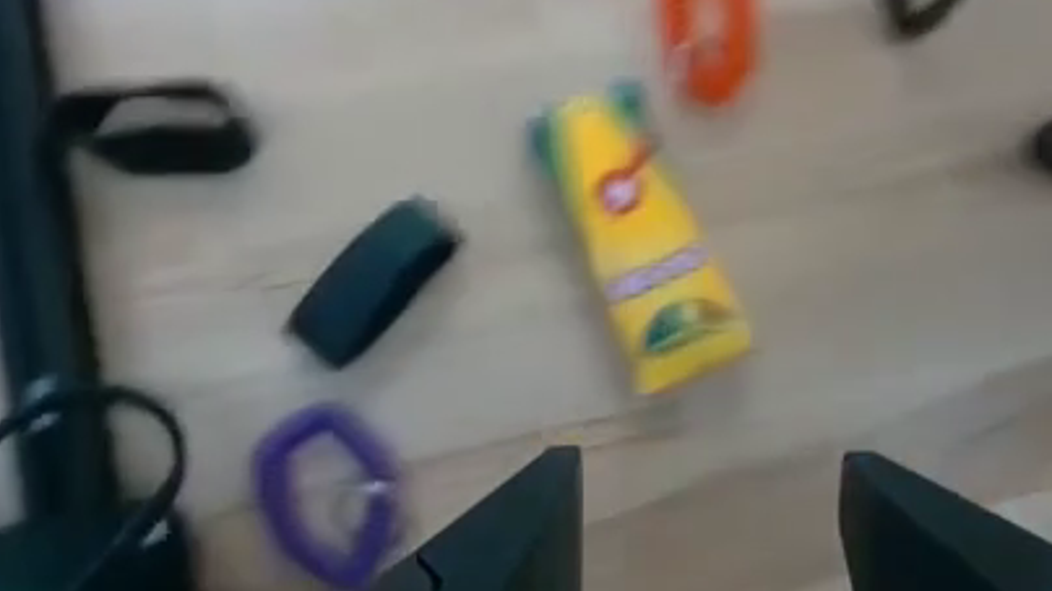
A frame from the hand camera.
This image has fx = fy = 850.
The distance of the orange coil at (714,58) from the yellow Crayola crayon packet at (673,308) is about 3.4 inches.
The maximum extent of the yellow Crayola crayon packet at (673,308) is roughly 3.8 inches.
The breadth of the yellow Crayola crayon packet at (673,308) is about 1.4 inches.
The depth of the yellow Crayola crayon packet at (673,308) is 10.4 inches.
